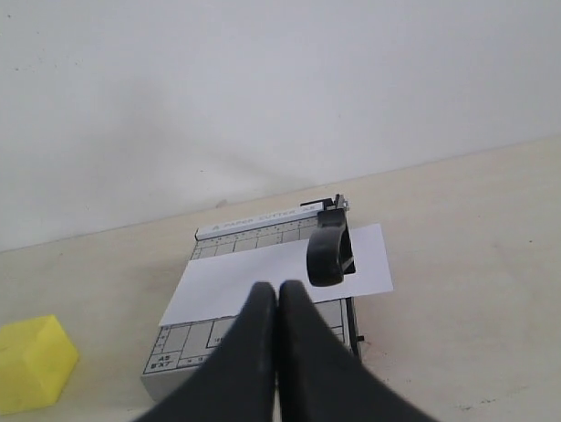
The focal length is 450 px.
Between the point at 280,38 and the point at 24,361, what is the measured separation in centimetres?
45.4

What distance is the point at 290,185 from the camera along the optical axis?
682mm

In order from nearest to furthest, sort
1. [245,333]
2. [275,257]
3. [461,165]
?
[245,333] → [275,257] → [461,165]

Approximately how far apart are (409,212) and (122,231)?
0.450 metres

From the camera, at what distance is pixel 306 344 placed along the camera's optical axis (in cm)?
8.6

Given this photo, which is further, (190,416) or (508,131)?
(508,131)

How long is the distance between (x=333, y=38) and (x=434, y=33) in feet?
0.412

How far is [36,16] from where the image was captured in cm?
58.2

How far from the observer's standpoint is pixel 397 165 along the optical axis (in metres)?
0.654

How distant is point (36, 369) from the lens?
41.8 centimetres

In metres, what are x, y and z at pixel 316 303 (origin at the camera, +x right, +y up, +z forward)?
(0.031, -0.081, 0.396)

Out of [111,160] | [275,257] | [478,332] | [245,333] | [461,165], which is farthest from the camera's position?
[111,160]

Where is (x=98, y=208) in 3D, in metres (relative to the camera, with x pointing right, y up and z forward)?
(-0.292, 0.004, 0.726)

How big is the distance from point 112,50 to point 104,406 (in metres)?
0.435

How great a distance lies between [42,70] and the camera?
0.617 meters

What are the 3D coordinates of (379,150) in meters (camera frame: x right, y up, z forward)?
(0.143, 0.087, 0.644)

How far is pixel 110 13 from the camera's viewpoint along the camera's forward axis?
0.573 m

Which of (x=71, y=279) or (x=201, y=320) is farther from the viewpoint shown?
(x=71, y=279)

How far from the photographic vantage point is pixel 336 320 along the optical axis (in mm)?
373

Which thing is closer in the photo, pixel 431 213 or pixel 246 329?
pixel 246 329

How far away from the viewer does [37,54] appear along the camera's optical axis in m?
0.606

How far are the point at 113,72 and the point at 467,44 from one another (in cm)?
46.7

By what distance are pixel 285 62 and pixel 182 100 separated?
6.03 inches
